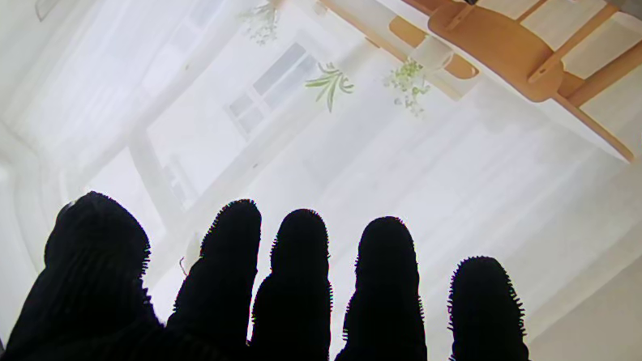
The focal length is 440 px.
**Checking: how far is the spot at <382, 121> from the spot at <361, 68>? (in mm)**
~89 millimeters.

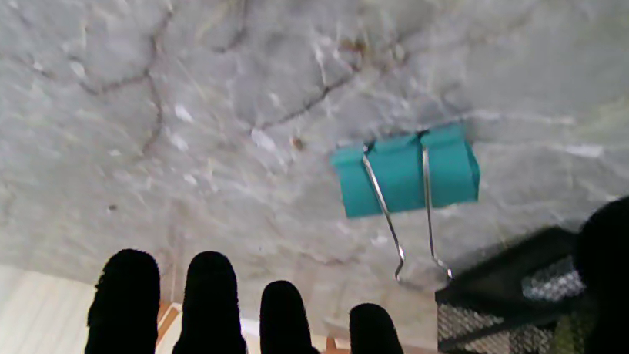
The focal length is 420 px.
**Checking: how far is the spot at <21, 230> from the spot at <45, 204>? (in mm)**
~78 millimeters.

